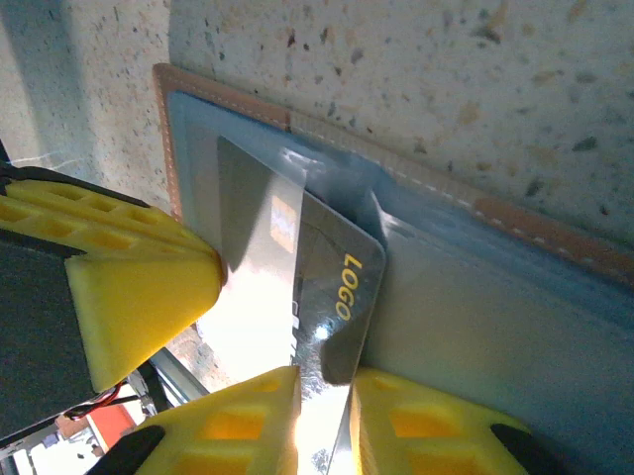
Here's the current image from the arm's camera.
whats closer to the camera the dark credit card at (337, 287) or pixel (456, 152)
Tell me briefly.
Pixel (456, 152) is closest.
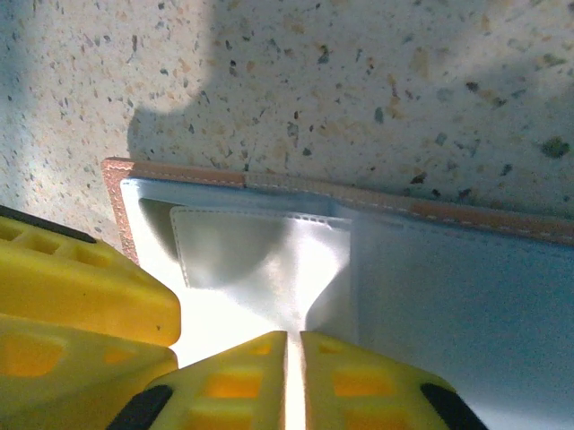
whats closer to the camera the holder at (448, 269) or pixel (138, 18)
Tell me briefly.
The holder at (448, 269) is closest.
